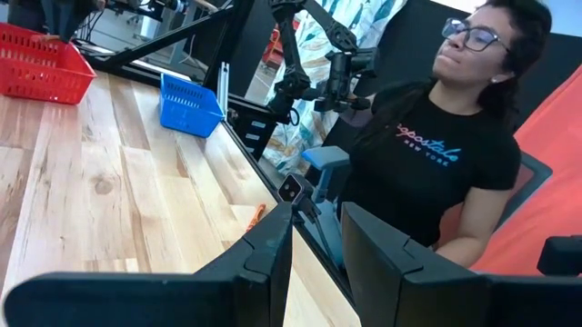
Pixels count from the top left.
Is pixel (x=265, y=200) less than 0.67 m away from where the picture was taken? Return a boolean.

true

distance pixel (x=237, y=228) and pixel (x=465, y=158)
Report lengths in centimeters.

48.7

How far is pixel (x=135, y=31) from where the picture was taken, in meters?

3.231

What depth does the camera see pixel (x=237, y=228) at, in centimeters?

38.9

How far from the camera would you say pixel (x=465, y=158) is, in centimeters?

60.2

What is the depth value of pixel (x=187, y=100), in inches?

24.8

